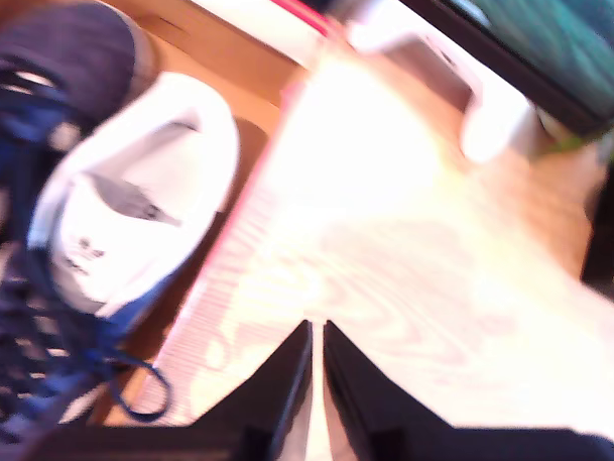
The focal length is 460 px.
### If you measured straight from the point at (406, 65) to the point at (167, 169) with a ruler, what would you get?
23.6 centimetres.

### If you measured straight from the point at (118, 51) to the point at (100, 99) with a ruler, what would you get?
3.8 centimetres.

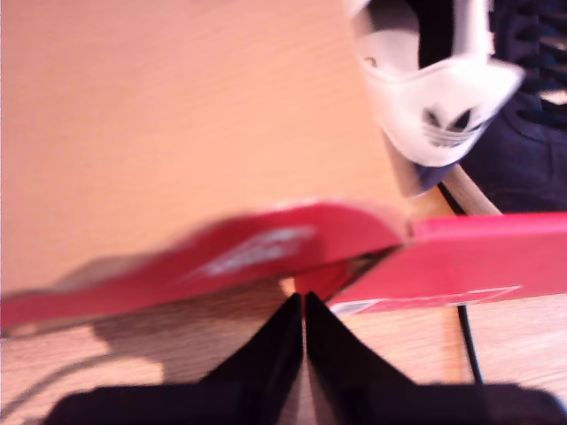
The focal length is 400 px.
### If you measured straight from the point at (516, 343) to the point at (486, 154) with a ruler, what would you get?
10.9 centimetres.

### If you measured straight from the point at (350, 406) to the point at (363, 374) with a ruler, what would you get?
1.6 centimetres.

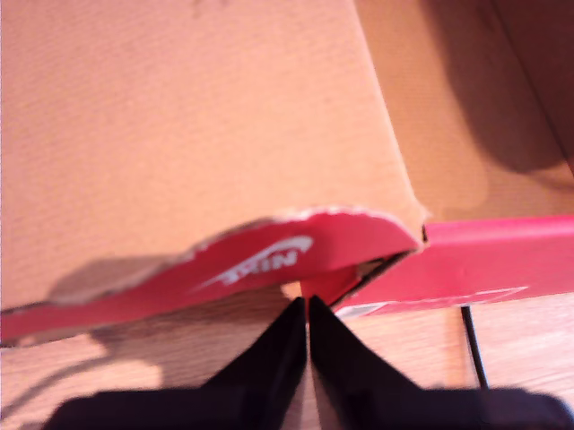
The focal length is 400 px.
### If you measured straight from the point at (463, 331) to the point at (368, 340) with a ruler, what would you get?
5.7 centimetres.

### If you measured straight from the point at (256, 385) to the point at (277, 356) with a ruler, what would you get?
1.2 centimetres.

